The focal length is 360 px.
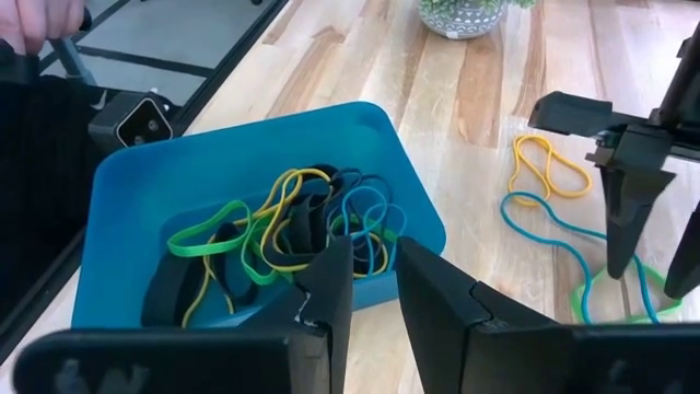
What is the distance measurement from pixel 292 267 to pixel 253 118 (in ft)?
0.565

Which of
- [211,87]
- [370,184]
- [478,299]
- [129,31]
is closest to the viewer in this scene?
[478,299]

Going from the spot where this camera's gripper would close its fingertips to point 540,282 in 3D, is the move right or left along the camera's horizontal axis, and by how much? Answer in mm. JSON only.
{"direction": "right", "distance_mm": 120}

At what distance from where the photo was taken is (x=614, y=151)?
0.197 meters

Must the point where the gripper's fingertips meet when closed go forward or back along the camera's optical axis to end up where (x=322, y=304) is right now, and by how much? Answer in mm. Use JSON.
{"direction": "back", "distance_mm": 42}

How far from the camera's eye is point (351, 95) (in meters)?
0.353

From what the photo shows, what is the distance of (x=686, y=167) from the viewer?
295 mm

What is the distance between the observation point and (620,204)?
207 millimetres

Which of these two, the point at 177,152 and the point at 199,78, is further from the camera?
the point at 199,78

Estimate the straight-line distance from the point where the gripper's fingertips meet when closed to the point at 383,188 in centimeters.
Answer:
14.0

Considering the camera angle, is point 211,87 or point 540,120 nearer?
point 540,120

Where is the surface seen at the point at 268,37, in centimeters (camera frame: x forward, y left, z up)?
(41.3, 9.2, 18.3)

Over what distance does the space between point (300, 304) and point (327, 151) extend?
0.209 m

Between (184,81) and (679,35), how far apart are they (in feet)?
5.554

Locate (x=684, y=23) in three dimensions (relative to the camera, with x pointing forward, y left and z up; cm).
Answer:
(42.2, -40.1, 20.4)

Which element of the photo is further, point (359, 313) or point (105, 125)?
point (105, 125)

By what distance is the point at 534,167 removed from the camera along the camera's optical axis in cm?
29.6

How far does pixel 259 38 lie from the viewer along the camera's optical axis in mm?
412

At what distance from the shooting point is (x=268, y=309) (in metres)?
0.066

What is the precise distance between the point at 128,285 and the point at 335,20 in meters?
0.367

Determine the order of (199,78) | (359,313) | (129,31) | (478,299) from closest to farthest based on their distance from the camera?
(478,299) < (359,313) < (199,78) < (129,31)

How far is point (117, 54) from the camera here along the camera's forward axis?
5.755 ft

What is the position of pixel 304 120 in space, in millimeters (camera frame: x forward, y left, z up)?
(243, 29, 51)

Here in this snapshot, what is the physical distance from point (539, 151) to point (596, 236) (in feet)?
0.280

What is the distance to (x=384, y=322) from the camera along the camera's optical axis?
0.744ft

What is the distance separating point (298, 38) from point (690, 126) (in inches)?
14.09

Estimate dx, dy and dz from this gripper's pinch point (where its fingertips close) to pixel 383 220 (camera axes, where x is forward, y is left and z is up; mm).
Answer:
(122, -13, 2)
